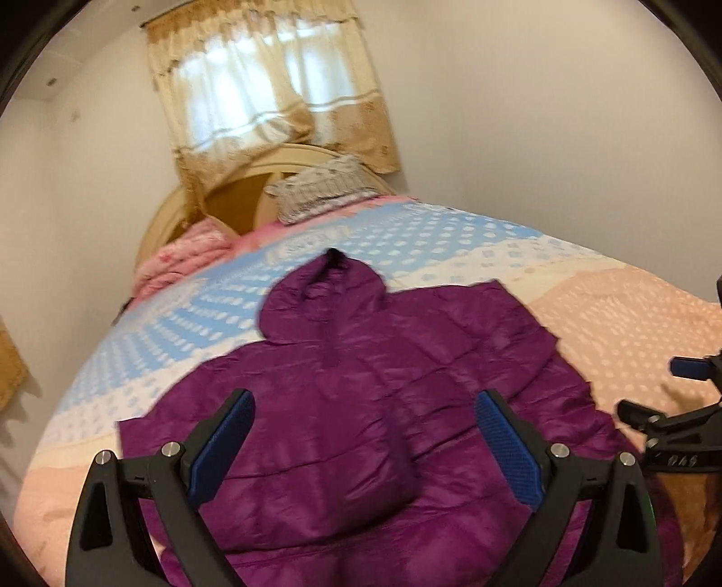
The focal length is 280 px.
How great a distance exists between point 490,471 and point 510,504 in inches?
1.26

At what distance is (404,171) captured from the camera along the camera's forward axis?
5.634 feet

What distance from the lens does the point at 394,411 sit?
0.24 meters

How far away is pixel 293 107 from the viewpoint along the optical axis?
1294 millimetres

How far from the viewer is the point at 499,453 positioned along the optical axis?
3.16 inches

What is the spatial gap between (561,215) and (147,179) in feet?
8.17

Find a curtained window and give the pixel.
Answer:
(266, 86)

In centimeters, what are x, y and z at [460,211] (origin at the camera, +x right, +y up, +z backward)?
(34.7, 35.1, -90.7)

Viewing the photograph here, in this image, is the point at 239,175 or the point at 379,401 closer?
the point at 379,401

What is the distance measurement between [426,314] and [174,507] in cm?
34.0

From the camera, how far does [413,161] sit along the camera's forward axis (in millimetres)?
1697

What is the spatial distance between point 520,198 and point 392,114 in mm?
992

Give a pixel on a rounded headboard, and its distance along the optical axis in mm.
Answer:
[235,193], 1464 mm

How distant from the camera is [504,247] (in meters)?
0.52

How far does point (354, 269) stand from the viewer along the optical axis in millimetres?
529

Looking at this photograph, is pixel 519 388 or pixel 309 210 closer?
pixel 519 388

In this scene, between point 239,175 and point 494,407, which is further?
point 239,175

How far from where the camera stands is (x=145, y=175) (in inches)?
48.28

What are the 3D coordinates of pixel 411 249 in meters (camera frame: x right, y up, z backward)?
(0.113, 0.141, -0.630)
